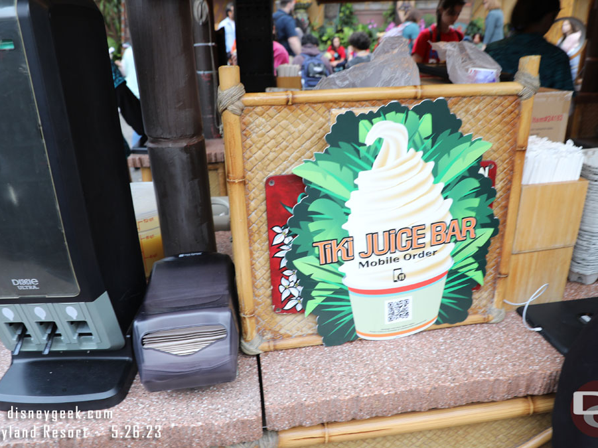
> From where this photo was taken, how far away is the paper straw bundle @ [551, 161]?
1175 millimeters.
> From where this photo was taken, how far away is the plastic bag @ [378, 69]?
1143 millimeters.
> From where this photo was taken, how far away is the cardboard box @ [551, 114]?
1389 millimeters.
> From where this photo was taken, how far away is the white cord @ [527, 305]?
1247 millimeters.
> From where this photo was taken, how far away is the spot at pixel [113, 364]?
1071 millimeters.
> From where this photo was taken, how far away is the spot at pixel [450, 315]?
1190 millimeters.
